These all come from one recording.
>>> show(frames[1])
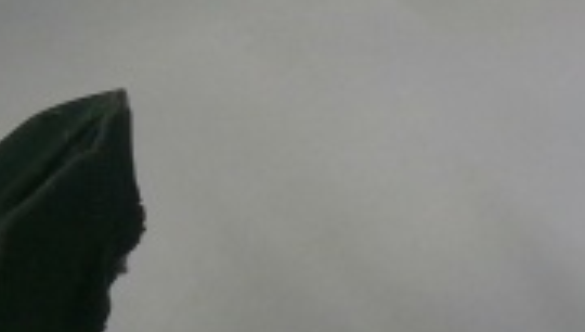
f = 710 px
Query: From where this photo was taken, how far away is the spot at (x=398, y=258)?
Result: Approximately 213 mm.
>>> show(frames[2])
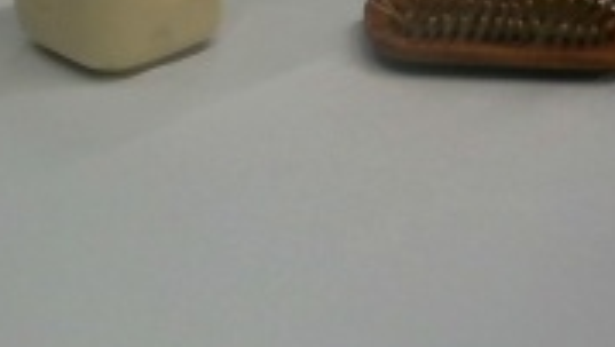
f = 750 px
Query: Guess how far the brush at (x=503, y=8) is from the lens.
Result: Approximately 354 mm.
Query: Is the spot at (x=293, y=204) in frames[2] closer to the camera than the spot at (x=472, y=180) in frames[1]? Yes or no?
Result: No.
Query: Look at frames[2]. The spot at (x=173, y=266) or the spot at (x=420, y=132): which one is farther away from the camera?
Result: The spot at (x=420, y=132).
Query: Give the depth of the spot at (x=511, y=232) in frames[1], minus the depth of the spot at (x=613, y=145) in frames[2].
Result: -94 mm.
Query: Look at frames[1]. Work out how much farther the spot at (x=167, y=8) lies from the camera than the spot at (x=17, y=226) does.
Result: Approximately 219 mm.
